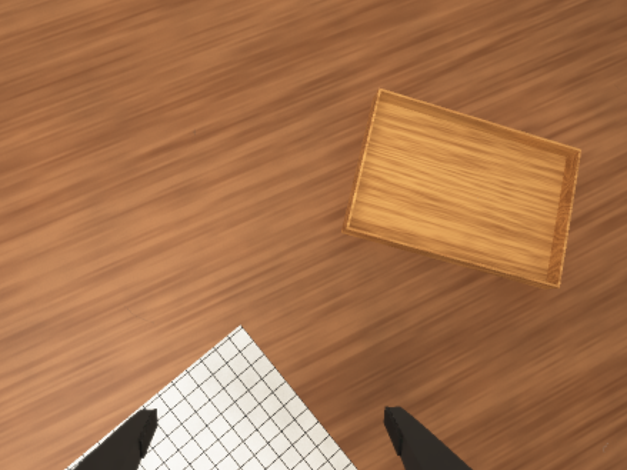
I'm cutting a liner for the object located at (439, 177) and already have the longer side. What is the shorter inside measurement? 9.8 centimeters
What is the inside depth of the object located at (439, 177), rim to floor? 1.1 centimeters
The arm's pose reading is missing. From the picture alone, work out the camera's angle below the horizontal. 74 deg
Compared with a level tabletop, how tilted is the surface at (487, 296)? 0 deg
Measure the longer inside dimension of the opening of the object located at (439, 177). 14.8 centimeters
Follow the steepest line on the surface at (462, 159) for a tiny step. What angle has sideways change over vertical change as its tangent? 90 deg
